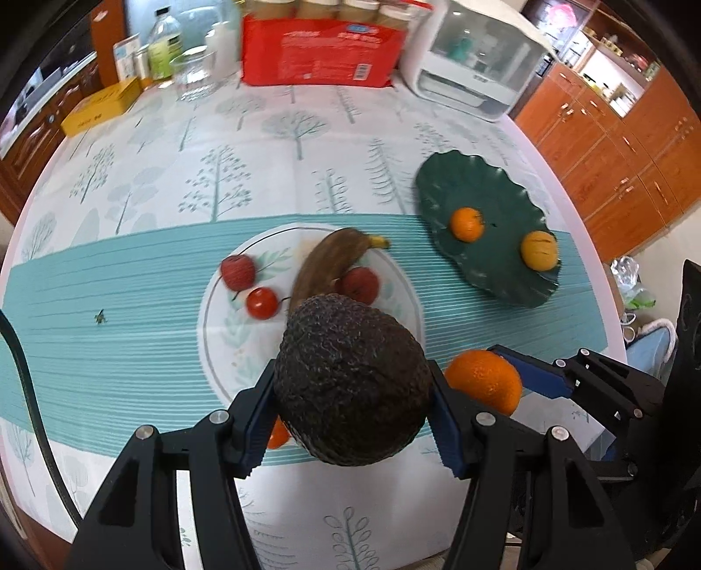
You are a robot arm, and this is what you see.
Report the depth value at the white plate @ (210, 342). Around 20.3 cm
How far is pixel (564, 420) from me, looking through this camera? Around 24.2 cm
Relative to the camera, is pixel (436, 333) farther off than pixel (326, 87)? No
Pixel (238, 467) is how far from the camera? Around 6.0 cm
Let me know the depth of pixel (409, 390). Around 8.4 cm
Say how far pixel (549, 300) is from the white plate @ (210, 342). Around 41.1 cm
